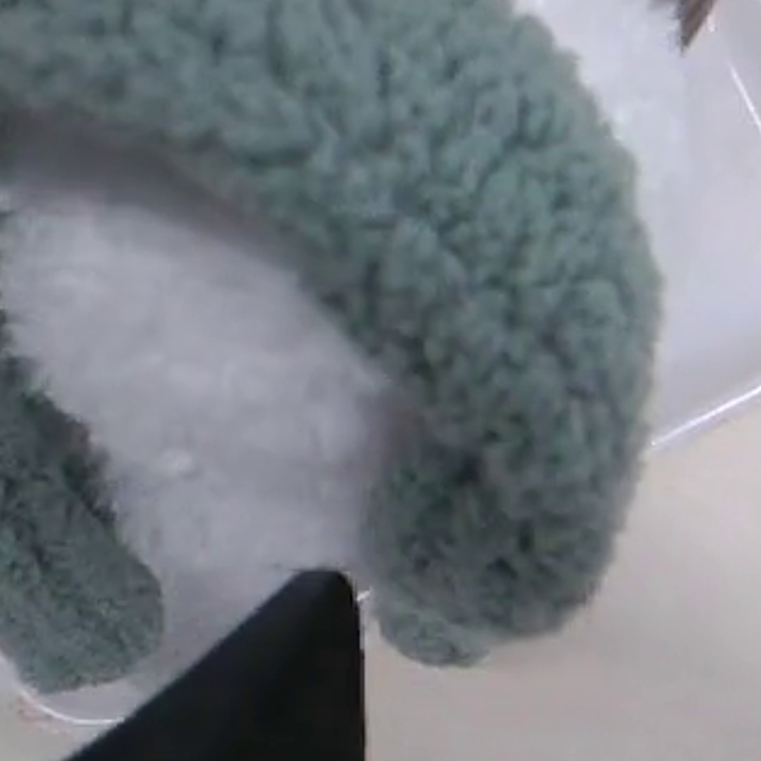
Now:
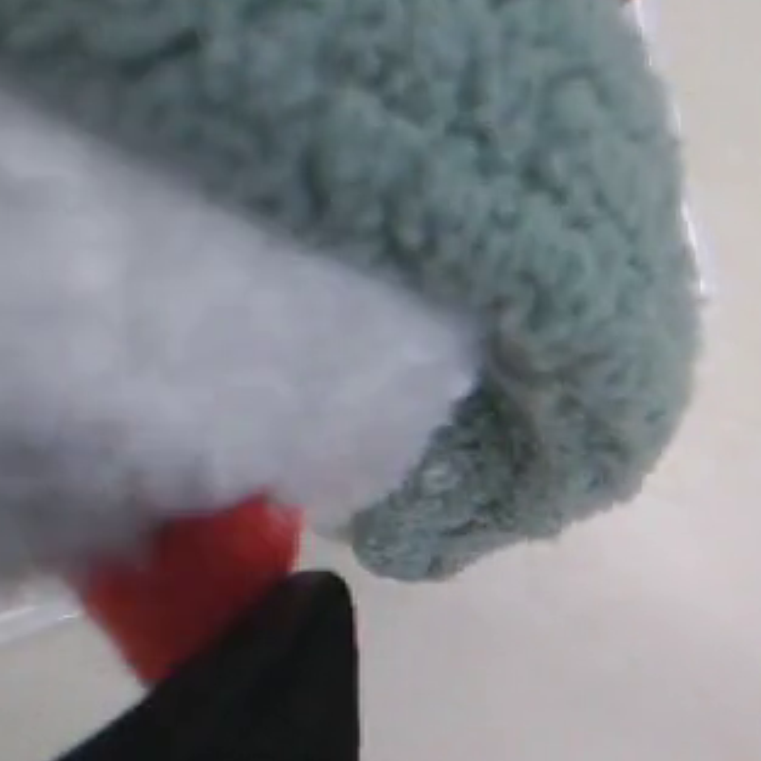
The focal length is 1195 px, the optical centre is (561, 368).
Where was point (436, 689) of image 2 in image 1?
[690, 627]
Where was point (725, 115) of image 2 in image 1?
out of view
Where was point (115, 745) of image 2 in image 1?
on the gripper
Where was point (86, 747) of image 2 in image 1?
on the gripper
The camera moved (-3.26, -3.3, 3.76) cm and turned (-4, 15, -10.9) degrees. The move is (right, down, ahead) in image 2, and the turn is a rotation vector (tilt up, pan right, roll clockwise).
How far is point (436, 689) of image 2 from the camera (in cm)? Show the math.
Same point in image 1: (690, 627)
Lens distortion: small
Without the rotation = (690, 627) rotated by (4, -15, 10.9) degrees = (334, 533)
Shift in y = 533 - 689 = -156 px
Pixels from centre = 533 - 368 = 165 px
Depth = (focal length · move down - pixels from centre · move ahead) / shift = (1195 · (-3.3) - 165 · 3.76) / (-156) = (-3943.5 - 620.4) / (-156) = -4563.9 / (-156) = 29.3 cm
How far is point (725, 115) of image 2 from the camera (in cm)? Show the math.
Same point in image 1: out of view, so can't triangulate
Depth ≈ 30.7 cm
